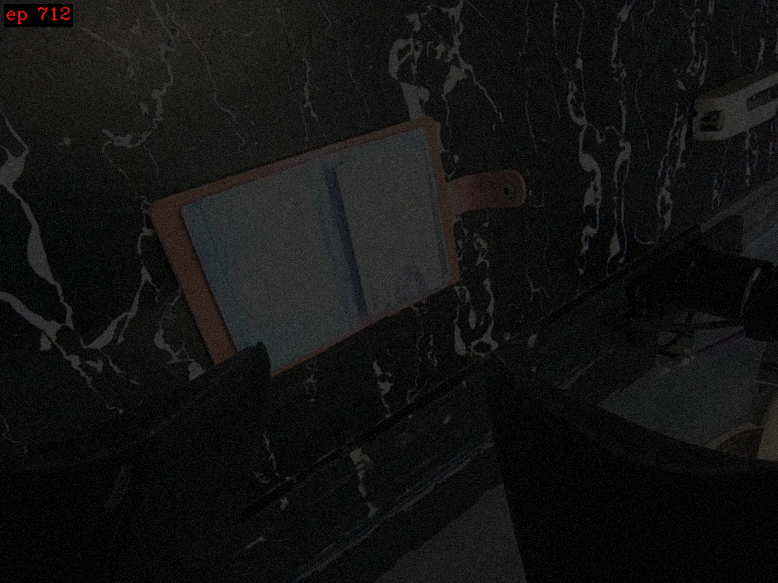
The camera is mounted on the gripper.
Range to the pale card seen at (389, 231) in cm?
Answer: That's 26.4 centimeters.
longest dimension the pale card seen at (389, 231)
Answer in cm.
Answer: 8.8 centimeters end to end.
